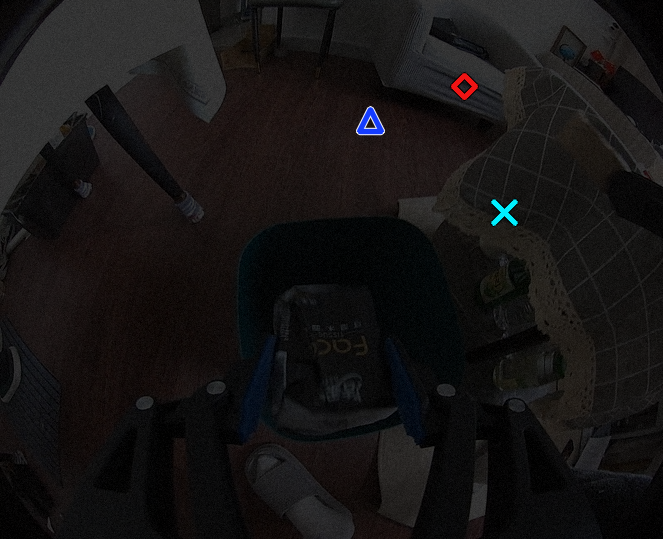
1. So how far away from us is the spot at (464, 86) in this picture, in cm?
About 71.5 centimetres.
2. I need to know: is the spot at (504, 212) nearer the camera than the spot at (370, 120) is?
Yes.
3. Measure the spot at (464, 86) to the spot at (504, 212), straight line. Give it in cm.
About 93.9 centimetres.
